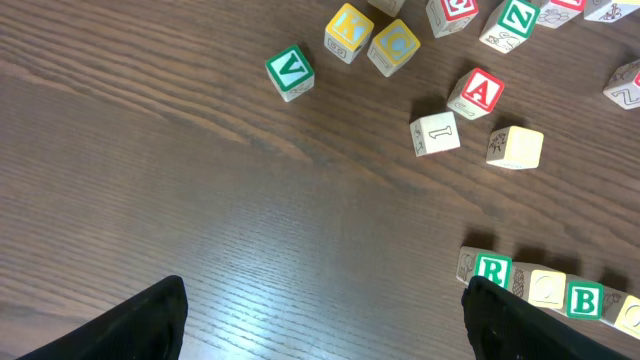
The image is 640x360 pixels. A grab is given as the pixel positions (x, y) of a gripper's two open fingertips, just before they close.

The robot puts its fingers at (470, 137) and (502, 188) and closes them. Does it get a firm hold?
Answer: No

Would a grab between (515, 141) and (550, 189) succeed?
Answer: No

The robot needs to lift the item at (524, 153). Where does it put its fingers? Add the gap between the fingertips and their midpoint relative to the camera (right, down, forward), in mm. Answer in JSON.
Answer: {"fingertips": [[490, 125], [521, 175]], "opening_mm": 54, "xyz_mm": [165, -27, 290]}

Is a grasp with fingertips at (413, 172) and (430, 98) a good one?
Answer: Yes

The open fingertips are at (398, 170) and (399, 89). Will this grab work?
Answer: No

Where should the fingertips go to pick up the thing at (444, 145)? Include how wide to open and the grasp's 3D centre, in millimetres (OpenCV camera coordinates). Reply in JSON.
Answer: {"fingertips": [[415, 110], [437, 165]], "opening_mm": 52, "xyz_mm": [92, -38, 288]}

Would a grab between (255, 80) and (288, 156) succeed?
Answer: No

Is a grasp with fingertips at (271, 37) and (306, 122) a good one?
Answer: Yes

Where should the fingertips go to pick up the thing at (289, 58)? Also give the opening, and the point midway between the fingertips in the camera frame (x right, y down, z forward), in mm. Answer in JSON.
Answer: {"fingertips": [[265, 94], [316, 62]], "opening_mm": 53, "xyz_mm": [-27, -89, 284]}

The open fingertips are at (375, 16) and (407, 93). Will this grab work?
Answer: No

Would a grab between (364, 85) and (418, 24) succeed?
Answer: Yes

